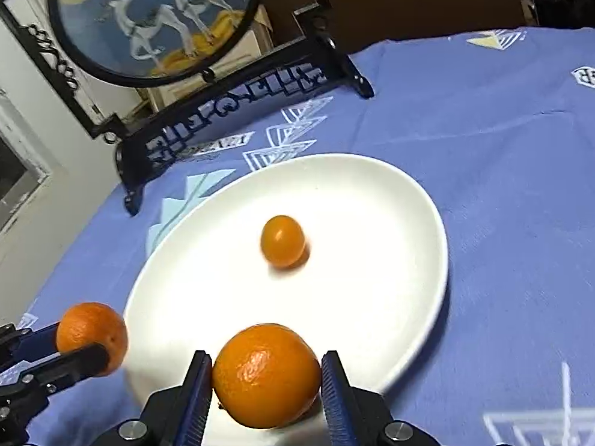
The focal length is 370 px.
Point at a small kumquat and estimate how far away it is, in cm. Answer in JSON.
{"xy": [282, 240], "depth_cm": 26.9}
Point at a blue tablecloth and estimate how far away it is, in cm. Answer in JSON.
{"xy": [566, 219], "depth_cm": 19.8}
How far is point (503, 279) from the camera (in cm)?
20.2
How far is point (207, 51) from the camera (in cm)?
44.8
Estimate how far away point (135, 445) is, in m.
0.07
